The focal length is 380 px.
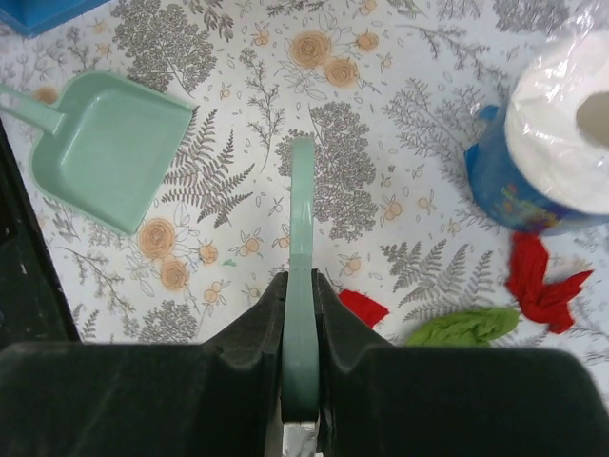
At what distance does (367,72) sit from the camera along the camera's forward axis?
1.145 ft

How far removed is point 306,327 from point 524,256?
262 millimetres

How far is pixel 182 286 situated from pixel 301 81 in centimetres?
22.6

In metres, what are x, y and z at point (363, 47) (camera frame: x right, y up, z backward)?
(0.056, 0.176, -0.353)

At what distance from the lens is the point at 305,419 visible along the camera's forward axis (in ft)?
0.294

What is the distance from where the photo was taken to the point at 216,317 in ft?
1.122

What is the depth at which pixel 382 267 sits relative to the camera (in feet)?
1.055

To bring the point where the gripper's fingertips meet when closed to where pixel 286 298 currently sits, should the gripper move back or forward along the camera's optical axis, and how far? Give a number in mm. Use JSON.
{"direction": "back", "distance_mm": 40}

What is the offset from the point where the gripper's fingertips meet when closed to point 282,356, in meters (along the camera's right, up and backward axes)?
(-0.004, -0.012, 0.056)

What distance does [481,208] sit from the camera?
0.313m

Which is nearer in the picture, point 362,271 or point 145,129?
point 362,271

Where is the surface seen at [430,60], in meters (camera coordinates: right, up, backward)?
(0.115, 0.158, -0.340)

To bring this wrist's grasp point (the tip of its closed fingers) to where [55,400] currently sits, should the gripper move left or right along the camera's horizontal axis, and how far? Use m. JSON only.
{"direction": "left", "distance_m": 0.020}

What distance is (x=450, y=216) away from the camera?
1.041ft

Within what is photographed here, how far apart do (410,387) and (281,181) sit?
0.324 metres

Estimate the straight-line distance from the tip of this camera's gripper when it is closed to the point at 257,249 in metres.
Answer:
0.200

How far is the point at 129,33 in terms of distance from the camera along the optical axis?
0.406 meters

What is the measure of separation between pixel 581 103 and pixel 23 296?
0.507m

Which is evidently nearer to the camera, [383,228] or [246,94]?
[383,228]

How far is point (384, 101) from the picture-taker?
34.2cm

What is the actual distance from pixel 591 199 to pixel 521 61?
181 mm

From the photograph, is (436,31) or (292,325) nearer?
(292,325)

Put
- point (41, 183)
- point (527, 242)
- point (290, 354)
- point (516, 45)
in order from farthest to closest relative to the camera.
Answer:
1. point (41, 183)
2. point (516, 45)
3. point (527, 242)
4. point (290, 354)

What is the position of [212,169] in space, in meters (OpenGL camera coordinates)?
(-0.090, 0.061, -0.364)

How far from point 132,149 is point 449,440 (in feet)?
1.359

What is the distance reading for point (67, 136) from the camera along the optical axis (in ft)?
1.287

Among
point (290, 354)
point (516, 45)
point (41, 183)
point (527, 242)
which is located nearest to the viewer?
point (290, 354)
